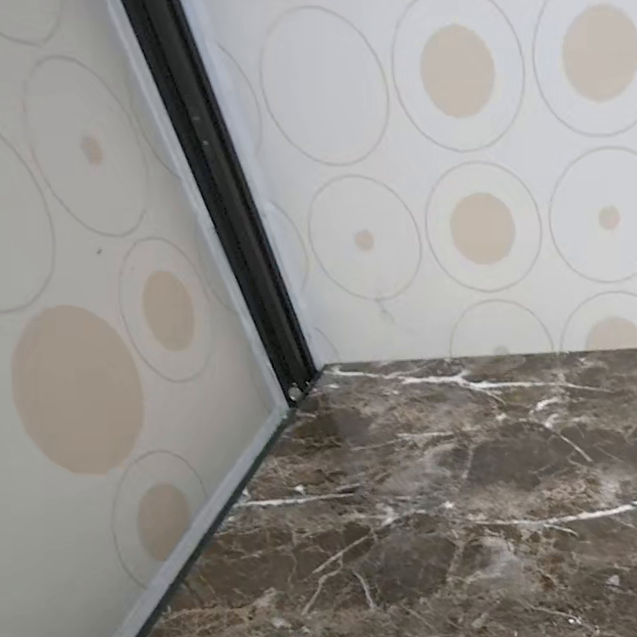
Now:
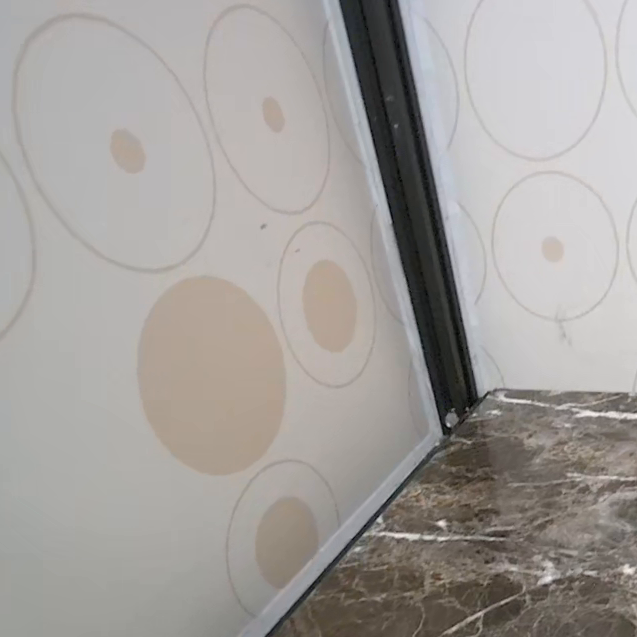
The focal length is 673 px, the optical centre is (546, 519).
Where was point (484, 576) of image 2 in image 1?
[340, 525]
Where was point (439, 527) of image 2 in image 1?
[297, 491]
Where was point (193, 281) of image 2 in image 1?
[47, 312]
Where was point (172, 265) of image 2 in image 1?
[27, 302]
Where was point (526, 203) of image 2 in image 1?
[334, 202]
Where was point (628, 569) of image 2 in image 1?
[449, 504]
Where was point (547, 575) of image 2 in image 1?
[388, 517]
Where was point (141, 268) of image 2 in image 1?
[2, 310]
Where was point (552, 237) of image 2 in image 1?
[362, 230]
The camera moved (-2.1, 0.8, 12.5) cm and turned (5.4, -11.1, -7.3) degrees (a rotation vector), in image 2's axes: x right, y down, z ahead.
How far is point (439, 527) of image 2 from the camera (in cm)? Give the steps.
In image 1: (297, 491)
Lens distortion: small
With the camera's turn undone = (297, 491) rotated by (-5.4, 11.1, 7.3) degrees = (438, 533)
Shift in y = 533 - 527 = 6 px, too small to triangulate
Estimated depth ≈ 41.2 cm
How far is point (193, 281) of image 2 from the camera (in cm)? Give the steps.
In image 1: (47, 312)
Lens distortion: small, but non-square pixels can throw off triangulation
Estimated depth ≈ 37.0 cm
